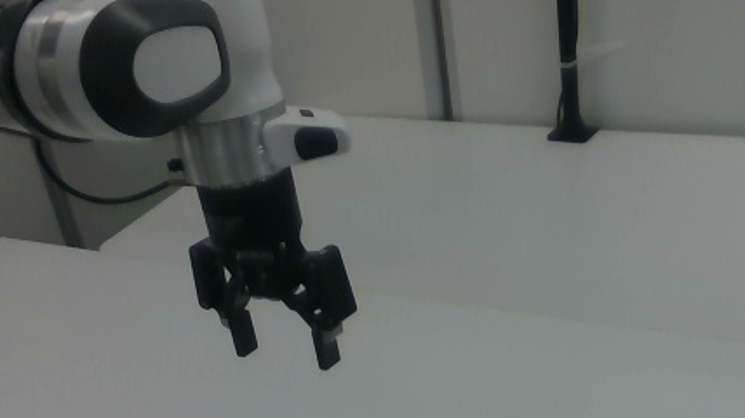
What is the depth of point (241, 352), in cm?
91.3
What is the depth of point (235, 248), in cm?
81.7
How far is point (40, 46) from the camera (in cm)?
69.1
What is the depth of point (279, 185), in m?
0.81
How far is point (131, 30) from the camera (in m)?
0.67
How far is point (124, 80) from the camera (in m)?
0.67
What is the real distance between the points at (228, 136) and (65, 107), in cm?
12.0
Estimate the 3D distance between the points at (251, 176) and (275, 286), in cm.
9.1
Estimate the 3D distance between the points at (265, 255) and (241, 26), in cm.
17.8
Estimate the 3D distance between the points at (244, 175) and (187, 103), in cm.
8.5
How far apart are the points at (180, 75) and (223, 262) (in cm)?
20.3
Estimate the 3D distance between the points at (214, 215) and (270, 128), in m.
0.08
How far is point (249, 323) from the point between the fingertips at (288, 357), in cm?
5.0
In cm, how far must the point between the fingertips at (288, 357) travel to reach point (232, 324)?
5.6
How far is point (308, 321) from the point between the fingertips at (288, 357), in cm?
6.6
